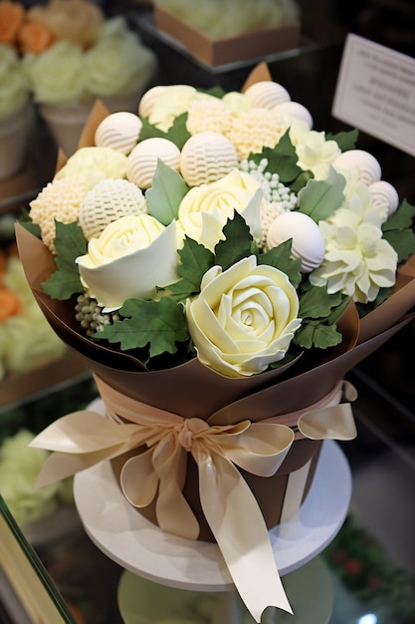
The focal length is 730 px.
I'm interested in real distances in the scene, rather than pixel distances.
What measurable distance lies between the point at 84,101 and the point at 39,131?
0.33 feet

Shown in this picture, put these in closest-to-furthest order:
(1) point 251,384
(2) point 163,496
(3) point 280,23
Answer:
(1) point 251,384 < (2) point 163,496 < (3) point 280,23

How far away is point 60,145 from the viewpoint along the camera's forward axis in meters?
1.22

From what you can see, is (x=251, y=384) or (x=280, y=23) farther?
(x=280, y=23)

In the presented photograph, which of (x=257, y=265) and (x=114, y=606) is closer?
(x=257, y=265)

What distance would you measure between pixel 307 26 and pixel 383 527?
26.3 inches

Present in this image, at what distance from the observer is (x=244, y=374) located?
0.55 metres

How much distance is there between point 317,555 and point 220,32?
719 millimetres

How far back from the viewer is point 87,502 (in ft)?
2.46

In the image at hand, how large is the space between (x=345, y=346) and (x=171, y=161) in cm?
22

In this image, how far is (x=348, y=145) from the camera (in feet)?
2.43

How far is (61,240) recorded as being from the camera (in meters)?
0.62

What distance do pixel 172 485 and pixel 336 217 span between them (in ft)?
0.92

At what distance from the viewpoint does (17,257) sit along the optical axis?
119cm

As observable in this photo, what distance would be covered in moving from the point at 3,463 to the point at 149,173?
43 centimetres

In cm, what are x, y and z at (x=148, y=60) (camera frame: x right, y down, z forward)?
(-9, -40, 114)

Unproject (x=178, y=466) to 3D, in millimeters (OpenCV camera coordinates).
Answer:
(-26, 138, 650)

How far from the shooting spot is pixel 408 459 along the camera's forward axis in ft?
2.98

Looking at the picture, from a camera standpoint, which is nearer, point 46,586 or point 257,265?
point 257,265

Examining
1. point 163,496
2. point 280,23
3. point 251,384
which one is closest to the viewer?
point 251,384

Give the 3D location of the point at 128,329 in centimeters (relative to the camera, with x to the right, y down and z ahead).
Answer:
(-6, 1, 55)

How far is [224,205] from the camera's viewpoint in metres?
0.59

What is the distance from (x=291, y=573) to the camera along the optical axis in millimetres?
714
